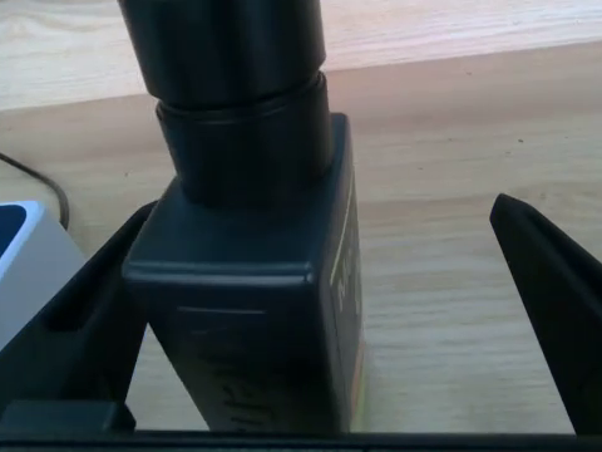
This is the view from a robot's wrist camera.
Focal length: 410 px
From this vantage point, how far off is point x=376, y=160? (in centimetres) Point x=376, y=160 lies at roughly 26.5 centimetres from the camera.
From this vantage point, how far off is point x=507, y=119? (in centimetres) Point x=507, y=119 lies at roughly 28.0 centimetres from the camera.
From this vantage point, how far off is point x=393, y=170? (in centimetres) Point x=393, y=170 lies at roughly 25.4 centimetres from the camera.
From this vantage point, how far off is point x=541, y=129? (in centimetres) Point x=541, y=129 lies at roughly 26.6 centimetres from the camera.
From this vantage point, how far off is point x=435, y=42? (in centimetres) Point x=435, y=42 lies at roughly 36.3 centimetres from the camera.
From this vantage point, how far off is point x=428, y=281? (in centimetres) Point x=428, y=281 lies at roughly 18.7 centimetres from the camera.
